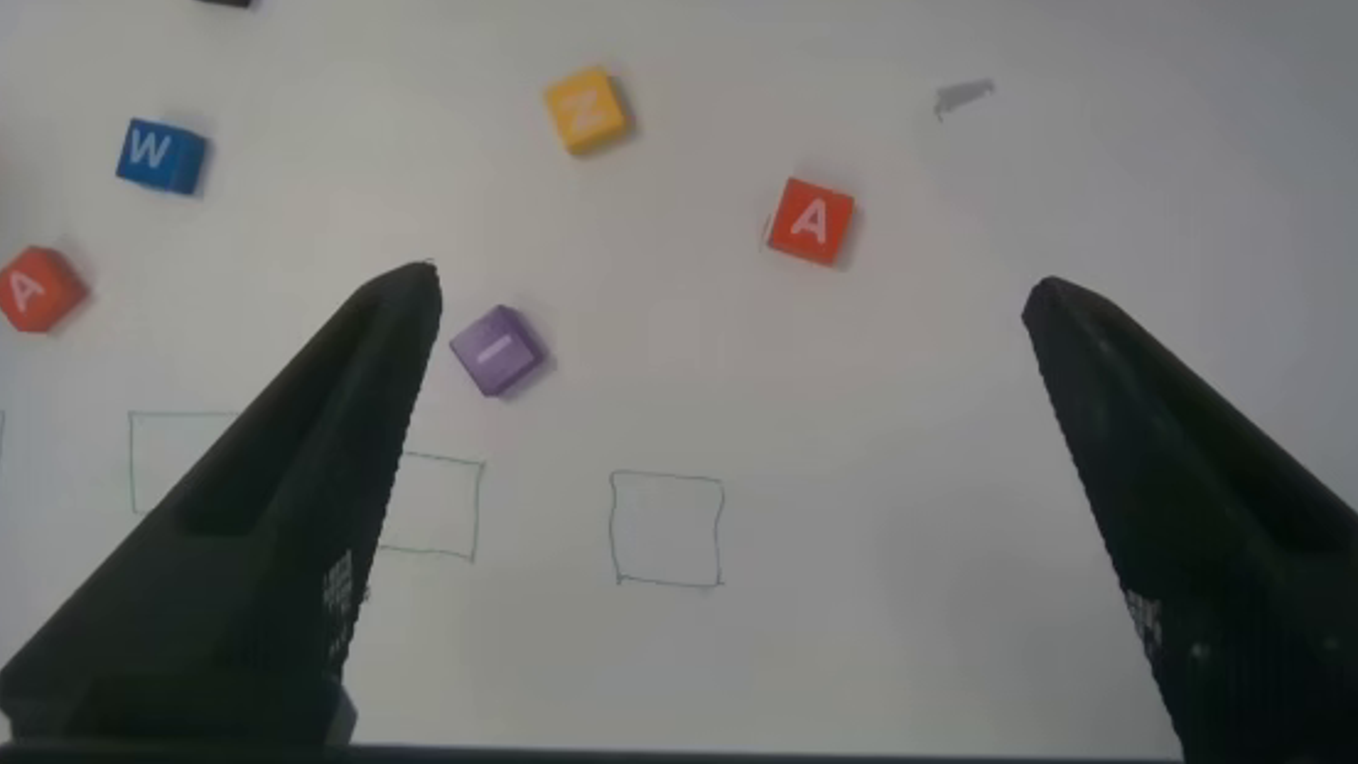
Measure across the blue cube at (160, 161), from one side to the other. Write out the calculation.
True size ≈ 3.0 cm
Edges: (154, 188), (169, 126)
Apparent size = √((169 - 154)² + (188 - 126)²) = 64 px
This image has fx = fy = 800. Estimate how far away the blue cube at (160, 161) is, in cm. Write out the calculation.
Distance = focal length · true size / apparent size = 800 · 3.0 / 64 = 37.5 cm
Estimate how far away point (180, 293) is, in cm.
38.1
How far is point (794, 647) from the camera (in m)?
0.34
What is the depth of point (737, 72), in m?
0.37
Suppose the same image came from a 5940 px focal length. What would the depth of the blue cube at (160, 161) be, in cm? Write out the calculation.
Distance = focal length · true size / apparent size = 5940 · 3.0 / 64 = 278.4 cm
